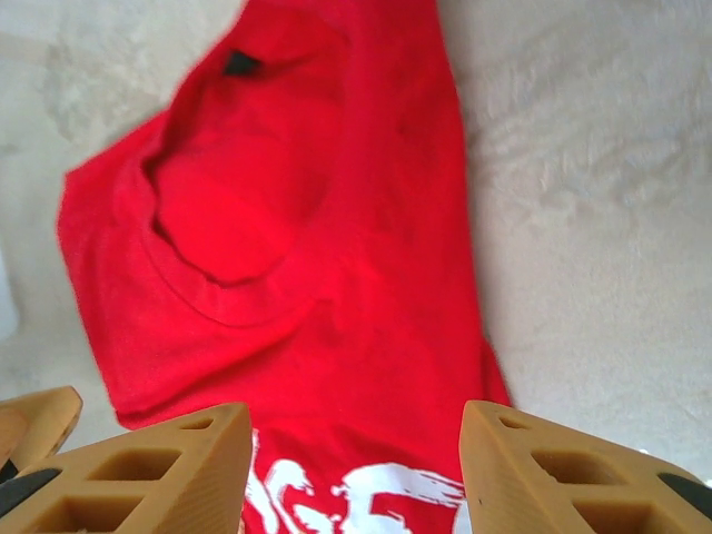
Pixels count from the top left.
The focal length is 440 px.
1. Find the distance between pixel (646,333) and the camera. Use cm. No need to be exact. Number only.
13
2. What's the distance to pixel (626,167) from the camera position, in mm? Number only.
129
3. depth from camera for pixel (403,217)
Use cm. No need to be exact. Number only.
16
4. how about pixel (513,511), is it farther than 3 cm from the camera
Yep
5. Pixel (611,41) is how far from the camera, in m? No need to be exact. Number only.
0.13
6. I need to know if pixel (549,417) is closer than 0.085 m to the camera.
Nope
